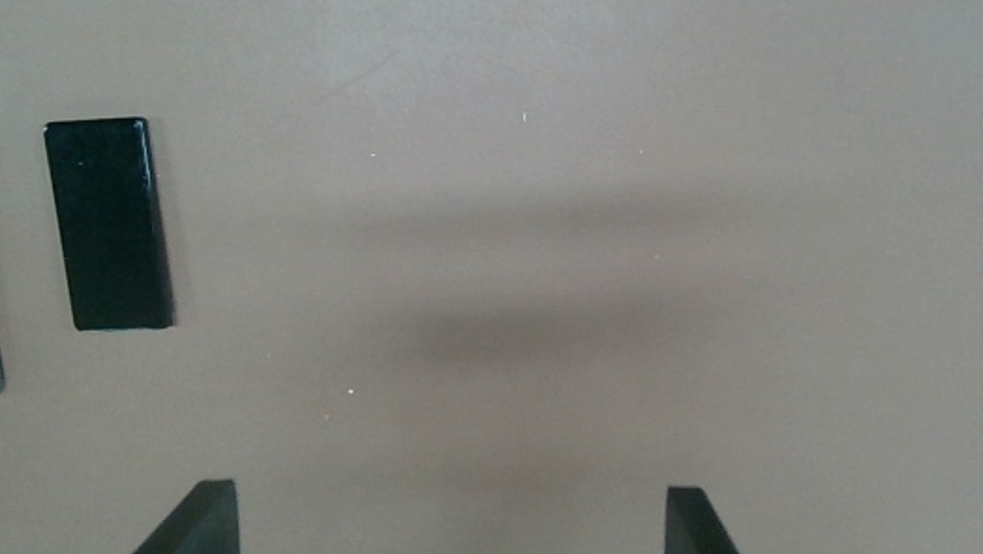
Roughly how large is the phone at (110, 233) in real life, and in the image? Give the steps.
Real span ≈ 15.7 cm
Endpoints: (94, 120), (124, 328)
Span in the image = √((124 − 94)² + (328 − 120)²) = 210 px
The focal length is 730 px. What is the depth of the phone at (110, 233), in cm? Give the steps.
Distance = focal length × real span ÷ span in the image = 730 × 15.7 ÷ 210 = 54.6 cm
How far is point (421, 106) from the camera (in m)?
0.527
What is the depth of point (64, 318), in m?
0.555
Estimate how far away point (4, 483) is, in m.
0.581
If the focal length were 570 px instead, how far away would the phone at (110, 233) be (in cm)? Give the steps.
Distance = focal length × real span ÷ span in the image = 570 × 15.7 ÷ 210 = 42.6 cm
